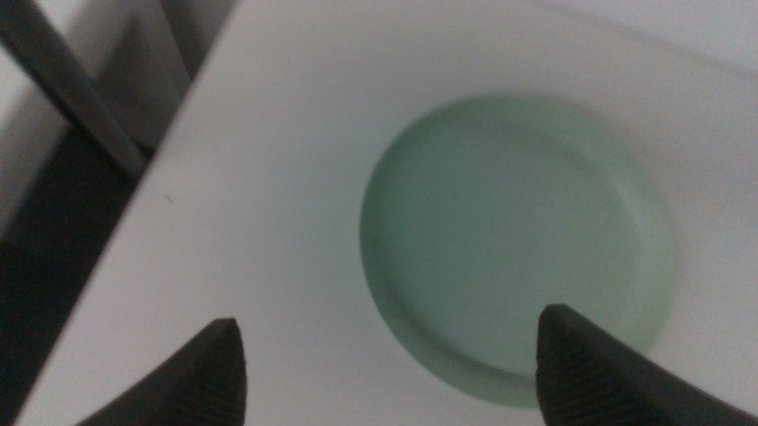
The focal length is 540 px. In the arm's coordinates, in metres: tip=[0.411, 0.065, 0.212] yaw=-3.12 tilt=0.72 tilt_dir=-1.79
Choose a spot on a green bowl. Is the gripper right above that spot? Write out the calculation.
Green bowl: pixel (519, 241)
Spot straight below the gripper: (323, 381)
Error right in the image: about 0.120 m
Error up in the image: about 0.079 m
Image right, in the arm's axes = (cos(yaw), sin(yaw)) = (cos(-3.12), sin(-3.12)) = (-1.000, -0.022)
Image up, in the arm's axes = (-sin(yaw), cos(yaw)) = (0.022, -1.000)
Move = error right * image right + error up * image up = 0.120 * (-1.000, -0.022) + 0.079 * (0.022, -1.000) = (-0.118, -0.082) m
Goal = tip + move = (0.411, 0.065) + (-0.118, -0.082) = (0.293, -0.017) m
Distance to move = sqrt((-0.118)^2 + (-0.082)^2) = 0.144 m
Lined up (within 0.02 m)? 0.144 >= 0.02, so no
